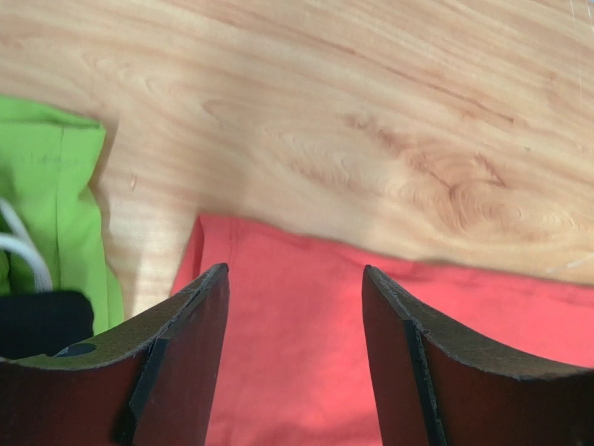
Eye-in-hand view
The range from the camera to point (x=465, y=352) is 75 millimetres.
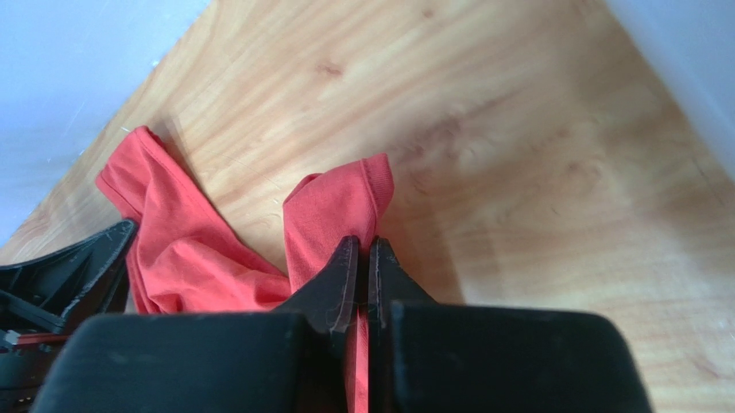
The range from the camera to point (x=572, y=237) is 142 millimetres.
